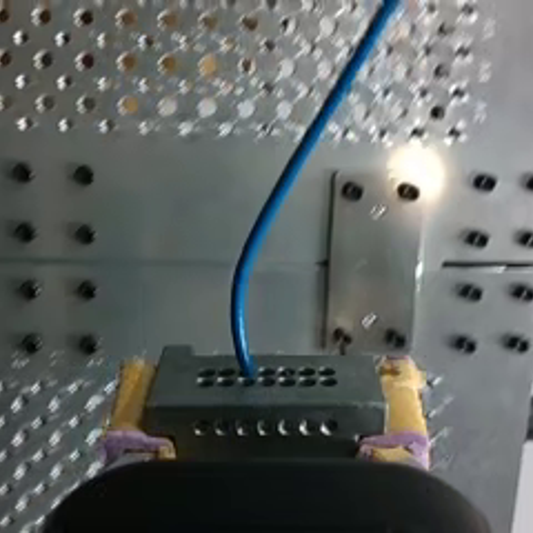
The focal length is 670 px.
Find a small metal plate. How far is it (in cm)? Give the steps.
Location: (376, 205)
Edge pixels: (328, 261), (417, 267)
Size in the image = sqrt((417 - 328)^2 + (267 - 261)^2) = 89 px
Actual size: about 5.0 cm
Depth = focal length * actual size / size in the image = 670 * 5.0 / 89 = 37.6 cm
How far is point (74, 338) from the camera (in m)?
0.37
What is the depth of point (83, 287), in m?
0.36
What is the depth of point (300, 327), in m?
0.38
